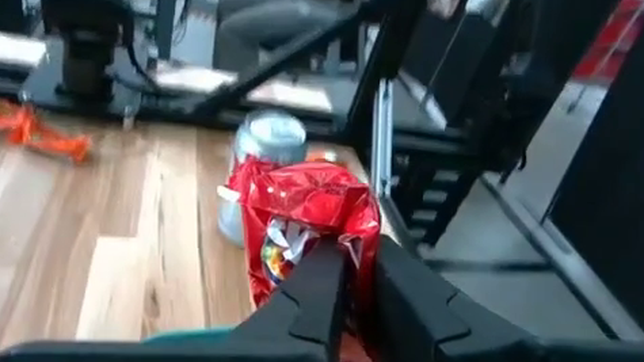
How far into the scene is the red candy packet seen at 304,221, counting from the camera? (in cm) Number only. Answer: 10.2
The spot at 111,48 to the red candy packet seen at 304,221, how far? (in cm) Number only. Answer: 49.1
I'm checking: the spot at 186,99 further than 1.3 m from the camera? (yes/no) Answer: No
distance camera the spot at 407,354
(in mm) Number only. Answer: 70
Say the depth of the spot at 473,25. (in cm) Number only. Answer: 262.5
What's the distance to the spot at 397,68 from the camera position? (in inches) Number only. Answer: 23.5
